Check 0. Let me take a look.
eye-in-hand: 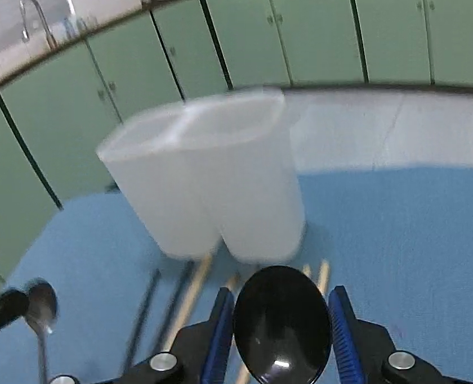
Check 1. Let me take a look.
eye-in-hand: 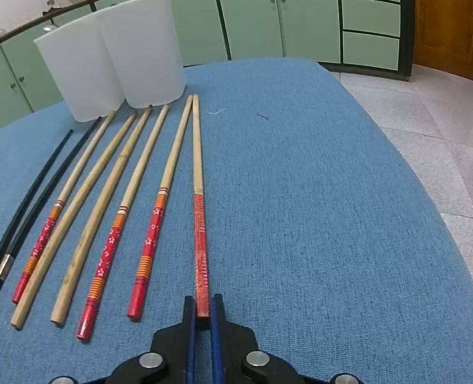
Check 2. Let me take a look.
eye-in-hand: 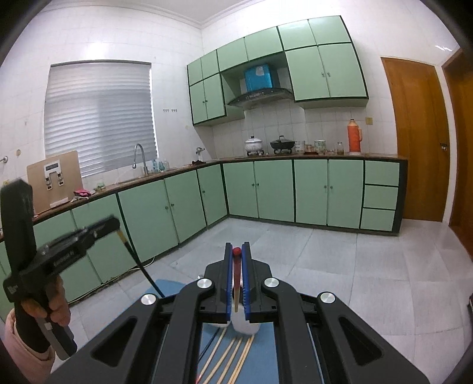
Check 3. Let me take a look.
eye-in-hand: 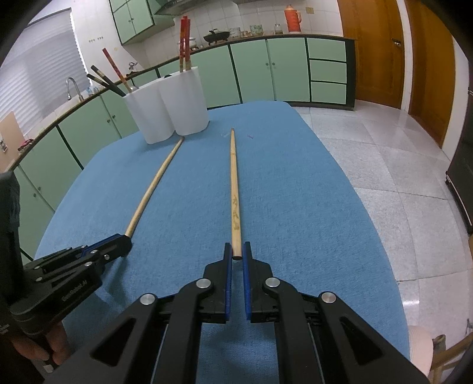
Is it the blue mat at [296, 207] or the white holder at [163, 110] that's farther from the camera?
The white holder.

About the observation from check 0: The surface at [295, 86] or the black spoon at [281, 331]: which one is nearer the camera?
The black spoon at [281, 331].

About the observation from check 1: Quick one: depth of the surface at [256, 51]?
~1.736 m.

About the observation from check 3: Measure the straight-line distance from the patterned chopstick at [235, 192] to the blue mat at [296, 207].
~0.059 m.

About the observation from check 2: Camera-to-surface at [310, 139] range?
~2.070 m.

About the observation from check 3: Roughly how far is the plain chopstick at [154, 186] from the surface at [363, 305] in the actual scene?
~0.261 m.

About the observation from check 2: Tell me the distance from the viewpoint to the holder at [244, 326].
~0.341 m.

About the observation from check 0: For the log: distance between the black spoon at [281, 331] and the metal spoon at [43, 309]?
~0.182 m.

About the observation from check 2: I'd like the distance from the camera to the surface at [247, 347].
~0.314 m.

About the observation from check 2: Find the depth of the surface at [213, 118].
~2.268 m.

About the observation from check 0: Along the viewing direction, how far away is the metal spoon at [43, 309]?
~0.202 m.

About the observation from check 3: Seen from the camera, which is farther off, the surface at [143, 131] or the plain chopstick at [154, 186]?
The surface at [143, 131].

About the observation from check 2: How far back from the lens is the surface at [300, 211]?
~1.885 m.

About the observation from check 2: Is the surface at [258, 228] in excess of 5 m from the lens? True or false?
False.

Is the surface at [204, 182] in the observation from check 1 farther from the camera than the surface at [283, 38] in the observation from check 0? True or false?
False.

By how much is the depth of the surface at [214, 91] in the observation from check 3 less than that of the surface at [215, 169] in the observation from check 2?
0.492 m.

